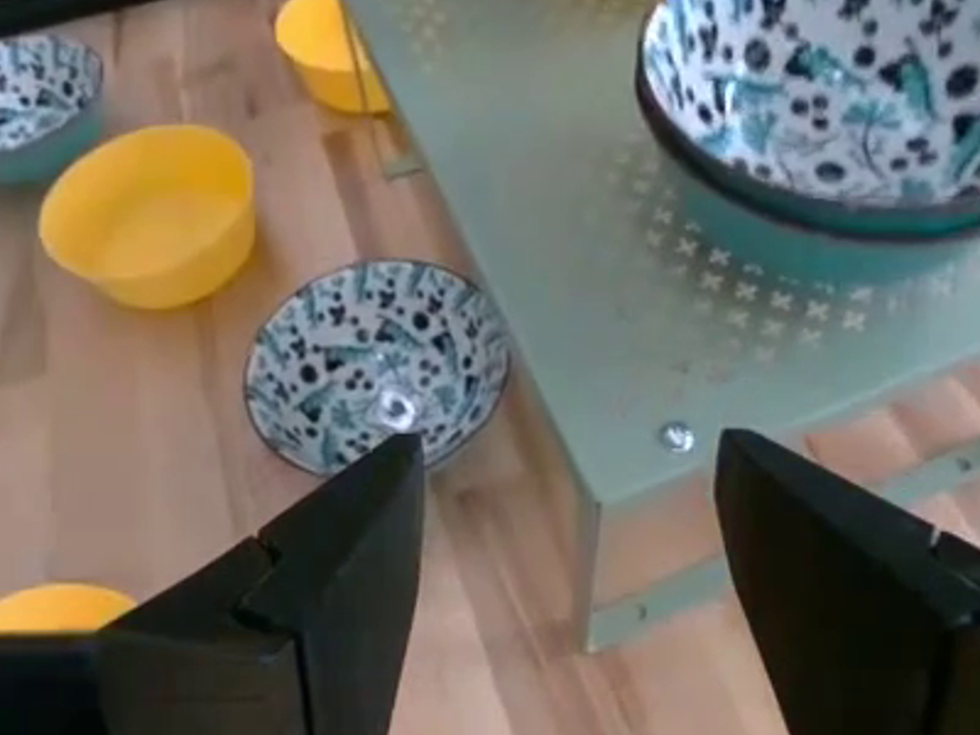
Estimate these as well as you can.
Query: gripper aperture needed for the yellow bowl at [150, 204] in millimetres?
Result: 120
Query: For the pale green perforated metal stand and the yellow bowl at [150, 204], whose distance to the camera is larger?
Result: yellow bowl
